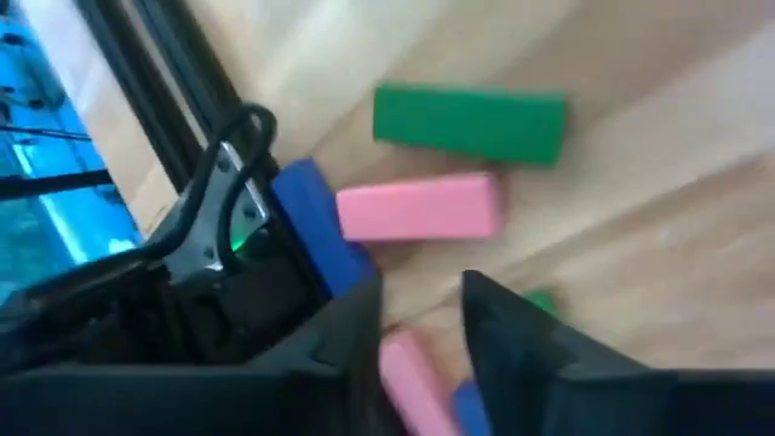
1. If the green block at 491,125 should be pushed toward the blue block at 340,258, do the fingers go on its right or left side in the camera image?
Right.
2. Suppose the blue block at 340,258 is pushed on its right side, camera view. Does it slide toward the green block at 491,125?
No.
